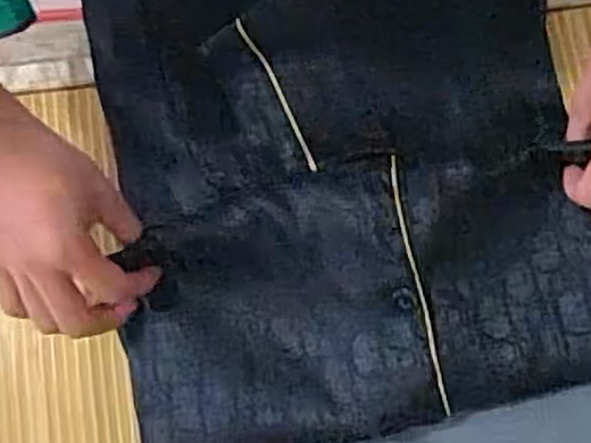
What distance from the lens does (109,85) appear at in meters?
0.60

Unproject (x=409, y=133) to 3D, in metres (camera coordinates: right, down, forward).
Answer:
(0.085, -0.065, 0.567)

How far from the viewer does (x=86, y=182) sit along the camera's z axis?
496mm

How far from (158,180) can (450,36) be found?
0.24m

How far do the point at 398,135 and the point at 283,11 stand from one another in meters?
0.13

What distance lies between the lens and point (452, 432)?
51.9 centimetres

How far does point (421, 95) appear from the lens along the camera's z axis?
1.880 feet

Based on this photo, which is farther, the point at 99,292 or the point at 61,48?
the point at 61,48

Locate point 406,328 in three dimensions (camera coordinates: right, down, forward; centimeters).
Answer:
(7.1, 6.8, 48.6)

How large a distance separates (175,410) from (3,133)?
0.20 m

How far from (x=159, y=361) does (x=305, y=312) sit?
0.10m

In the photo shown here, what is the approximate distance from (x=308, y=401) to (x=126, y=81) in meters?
0.27

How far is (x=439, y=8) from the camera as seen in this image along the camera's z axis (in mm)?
582

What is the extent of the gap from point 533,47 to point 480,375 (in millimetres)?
254

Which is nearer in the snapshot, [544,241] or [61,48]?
[544,241]

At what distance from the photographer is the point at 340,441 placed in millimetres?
495

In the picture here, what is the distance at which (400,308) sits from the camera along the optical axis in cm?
48.7

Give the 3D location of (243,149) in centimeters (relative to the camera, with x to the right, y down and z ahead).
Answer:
(-3.6, -5.2, 57.4)

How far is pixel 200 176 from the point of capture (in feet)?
1.90

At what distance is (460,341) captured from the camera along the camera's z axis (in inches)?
19.29
